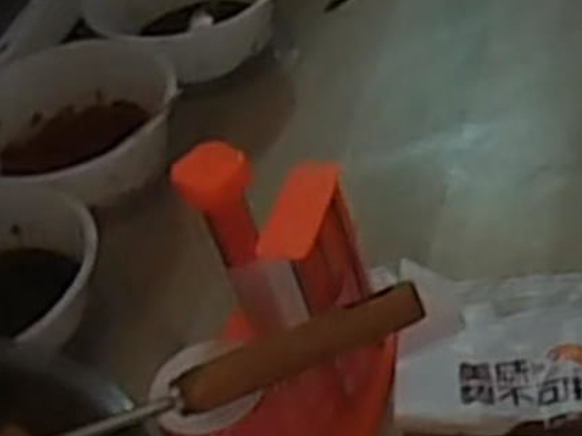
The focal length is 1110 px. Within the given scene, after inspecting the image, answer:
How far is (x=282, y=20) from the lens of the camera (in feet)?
3.657

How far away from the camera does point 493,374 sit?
2.303 ft

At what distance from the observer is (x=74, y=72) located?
100.5cm

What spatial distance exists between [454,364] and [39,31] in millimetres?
538

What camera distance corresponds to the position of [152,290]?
2.839 feet

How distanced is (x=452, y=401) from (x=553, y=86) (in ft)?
1.154

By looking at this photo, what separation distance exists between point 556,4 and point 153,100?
37.5 cm

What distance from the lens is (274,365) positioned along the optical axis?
1.918ft

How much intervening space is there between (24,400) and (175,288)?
21.4cm

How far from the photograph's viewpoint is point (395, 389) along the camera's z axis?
0.707 m

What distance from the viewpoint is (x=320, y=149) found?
0.918 m

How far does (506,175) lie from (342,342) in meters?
0.325

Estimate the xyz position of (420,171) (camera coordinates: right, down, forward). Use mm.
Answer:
(103, -37, 886)

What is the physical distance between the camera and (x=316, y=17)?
3.688 feet

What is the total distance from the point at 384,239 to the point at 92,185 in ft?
0.752

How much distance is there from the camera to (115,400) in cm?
66.2

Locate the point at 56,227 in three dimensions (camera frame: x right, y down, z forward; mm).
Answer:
(-166, 7, 879)

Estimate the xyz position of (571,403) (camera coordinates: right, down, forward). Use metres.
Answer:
(0.172, 0.115, 0.670)
